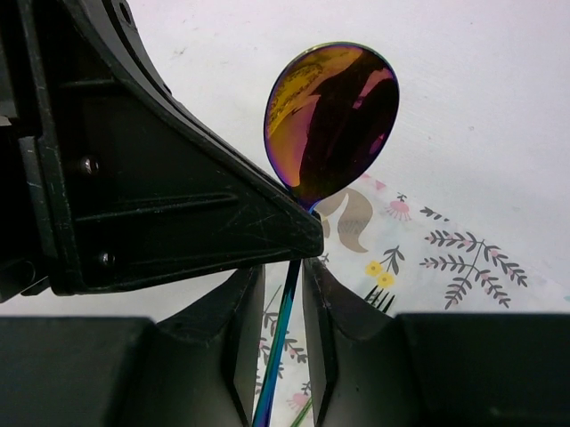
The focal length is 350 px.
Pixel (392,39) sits 368 mm from the camera.
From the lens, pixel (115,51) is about 96 mm away.
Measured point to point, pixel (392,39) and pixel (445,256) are 232 mm apart.
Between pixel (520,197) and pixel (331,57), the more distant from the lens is pixel (520,197).
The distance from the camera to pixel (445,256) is 305 mm.
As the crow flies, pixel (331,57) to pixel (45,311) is 407 mm.
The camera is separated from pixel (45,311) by 371 mm.
